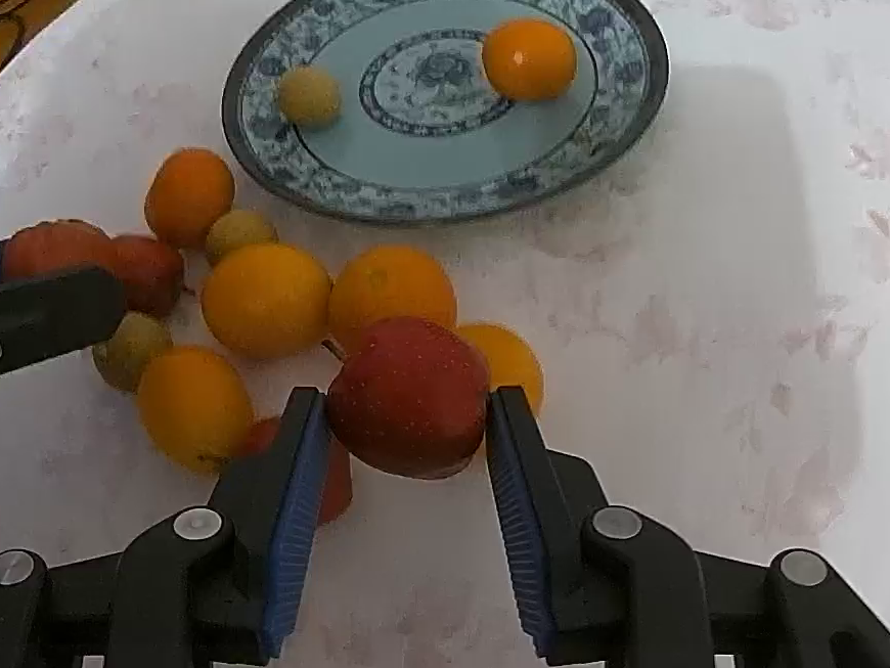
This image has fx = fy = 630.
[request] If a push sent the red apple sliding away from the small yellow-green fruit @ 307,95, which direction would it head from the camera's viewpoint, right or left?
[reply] left
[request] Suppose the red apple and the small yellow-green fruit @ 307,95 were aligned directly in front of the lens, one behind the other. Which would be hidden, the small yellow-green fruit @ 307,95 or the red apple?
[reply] the small yellow-green fruit
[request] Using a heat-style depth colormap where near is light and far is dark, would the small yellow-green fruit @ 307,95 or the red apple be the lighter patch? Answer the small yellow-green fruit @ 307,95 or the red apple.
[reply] the red apple
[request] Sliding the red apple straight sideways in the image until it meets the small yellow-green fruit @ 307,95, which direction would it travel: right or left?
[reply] right
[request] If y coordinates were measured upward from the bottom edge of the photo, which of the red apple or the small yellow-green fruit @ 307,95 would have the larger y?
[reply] the small yellow-green fruit
